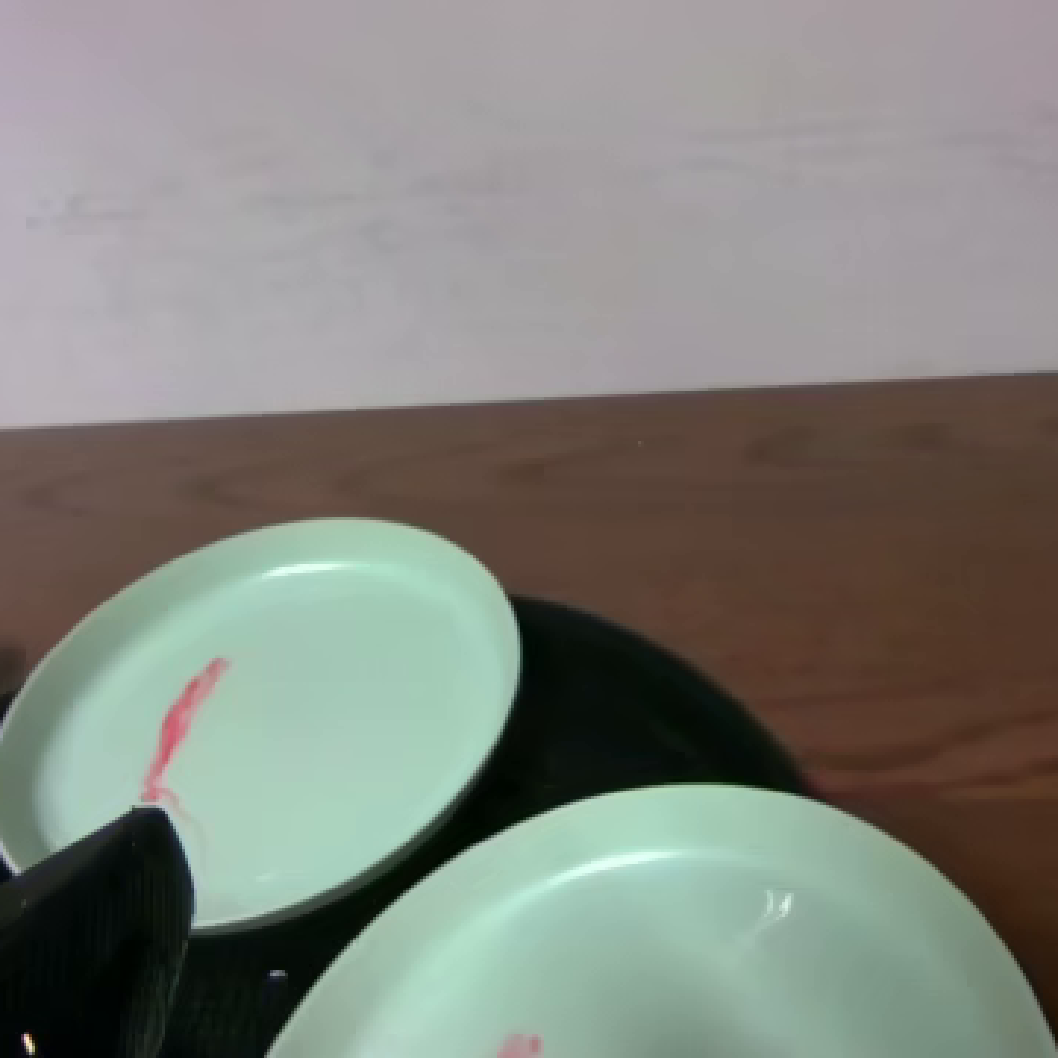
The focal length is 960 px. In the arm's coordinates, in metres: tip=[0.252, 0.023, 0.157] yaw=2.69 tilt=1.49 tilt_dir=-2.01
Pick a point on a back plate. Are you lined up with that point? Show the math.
Back plate: pixel (286, 706)
Going straight down, the gripper lands: below the image
Gap right in the image ≈ -0.145 m
Gap up in the image ≈ 0.211 m
Image right, in the arm's axes = (cos(yaw), sin(yaw)) = (cos(2.69), sin(2.69)) = (-0.900, 0.436)
Image up, in the arm's axes = (-sin(yaw), cos(yaw)) = (-0.436, -0.900)
Move = gap right · image right + gap up · image up = -0.145 · (-0.900, 0.436) + 0.211 · (-0.436, -0.900) = (0.039, -0.253) m
Goal = tip + move = (0.252, 0.023) + (0.039, -0.253) = (0.291, -0.230) m
Distance to move = √(0.039² + (-0.253)²) = 0.256 m
Lined up (within 0.02 m)? 0.256 ≥ 0.02, so no
